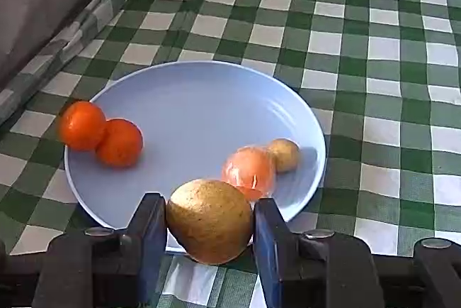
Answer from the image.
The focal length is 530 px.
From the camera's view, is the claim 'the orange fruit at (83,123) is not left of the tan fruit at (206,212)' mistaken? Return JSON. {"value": "yes"}
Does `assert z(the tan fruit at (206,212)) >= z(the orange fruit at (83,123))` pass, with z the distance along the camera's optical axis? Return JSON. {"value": "no"}
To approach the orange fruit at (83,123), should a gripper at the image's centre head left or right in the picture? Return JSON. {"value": "left"}
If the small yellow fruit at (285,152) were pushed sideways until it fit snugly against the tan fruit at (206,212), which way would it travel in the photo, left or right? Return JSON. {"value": "left"}
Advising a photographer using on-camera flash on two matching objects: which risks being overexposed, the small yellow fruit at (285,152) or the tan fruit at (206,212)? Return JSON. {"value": "the tan fruit"}
